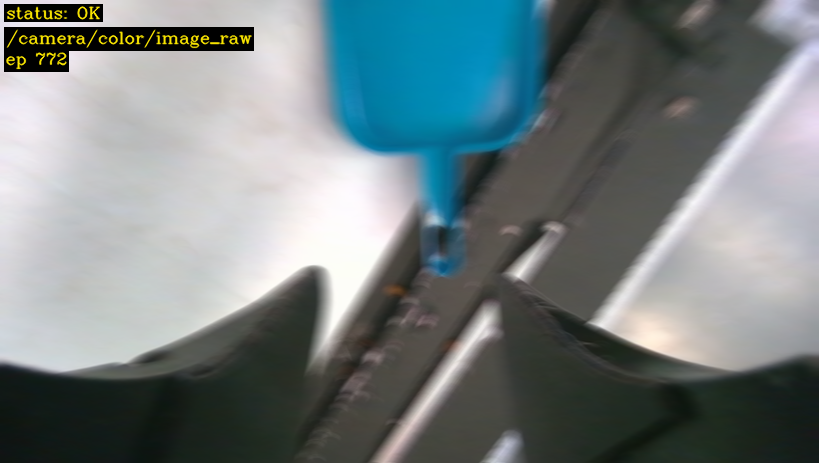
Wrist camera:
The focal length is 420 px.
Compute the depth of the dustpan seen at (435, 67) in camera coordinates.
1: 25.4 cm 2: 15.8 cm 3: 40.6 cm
1
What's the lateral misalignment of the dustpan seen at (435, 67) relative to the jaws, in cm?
1.6 cm to the right
